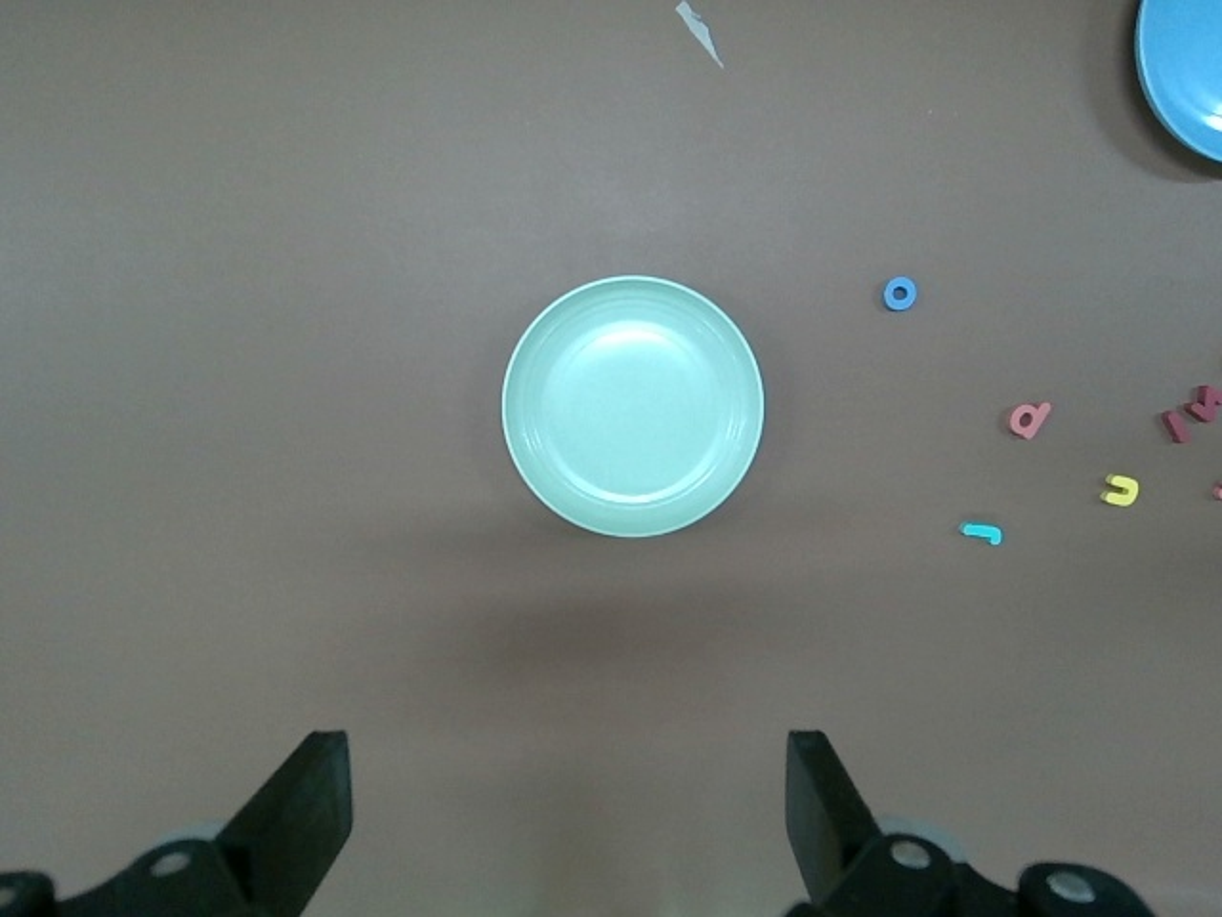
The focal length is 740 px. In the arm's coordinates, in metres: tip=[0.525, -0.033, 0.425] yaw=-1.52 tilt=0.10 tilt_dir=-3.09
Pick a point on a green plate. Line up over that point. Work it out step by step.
Green plate: pixel (634, 405)
Going straight down, the gripper lands at: (603, 443)
Error right in the image: about 0.024 m
Error up in the image: about 0.029 m
Image right, in the arm's axes = (cos(yaw), sin(yaw)) = (cos(-1.52), sin(-1.52)) = (0.051, -0.999)
Image up, in the arm's axes = (-sin(yaw), cos(yaw)) = (0.999, 0.051)
Move = error right * image right + error up * image up = 0.024 * (0.051, -0.999) + 0.029 * (0.999, 0.051) = (0.030, -0.022) m
New position = tip + move = (0.525, -0.033) + (0.030, -0.022) = (0.555, -0.055) m
Distance to move = sqrt(0.030^2 + (-0.022)^2) = 0.037 m
Lined up already (within 0.02 m)? 0.037 >= 0.02, so no
